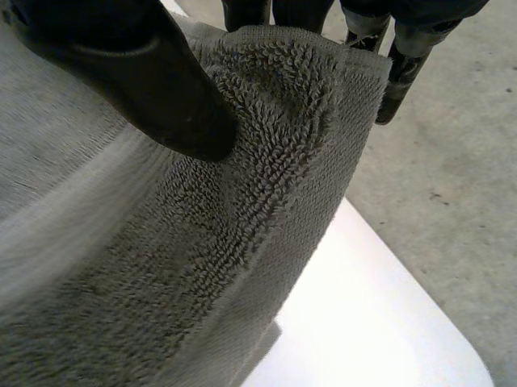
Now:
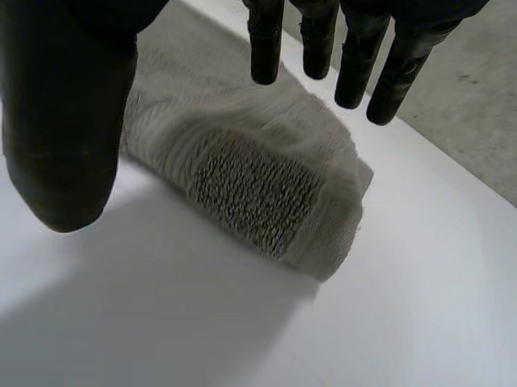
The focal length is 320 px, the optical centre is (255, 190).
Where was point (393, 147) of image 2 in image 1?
[346, 261]
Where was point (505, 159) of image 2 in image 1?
[468, 292]
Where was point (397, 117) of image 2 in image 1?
[363, 219]
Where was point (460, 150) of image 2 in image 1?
[423, 270]
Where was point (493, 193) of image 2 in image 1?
[451, 327]
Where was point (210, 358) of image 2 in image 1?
out of view
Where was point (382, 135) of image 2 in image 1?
[338, 243]
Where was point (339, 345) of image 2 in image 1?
out of view
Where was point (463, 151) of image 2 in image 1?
[426, 272]
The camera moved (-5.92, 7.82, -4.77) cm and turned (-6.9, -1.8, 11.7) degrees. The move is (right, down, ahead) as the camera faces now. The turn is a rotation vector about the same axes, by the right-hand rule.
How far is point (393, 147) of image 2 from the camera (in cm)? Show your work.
Same point in image 1: (346, 261)
Lens distortion: small
Without the rotation = (346, 261) rotated by (6.9, 1.8, -11.7) degrees = (364, 202)
Parallax in y = 202 - 147 = 55 px
Pixels from centre = 202 - 190 = 12 px
Depth = (focal length * move down - pixels from centre * move ahead) / parallax = (320 * 7.82 - 12 * (-4.77)) / 55 = (2502.4 - (-57.24)) / 55 = 2559.64 / 55 = 46.5 cm
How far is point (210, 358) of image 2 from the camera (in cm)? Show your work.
Same point in image 1: out of view, so can't triangulate
Depth by eye ~ 19.5 cm
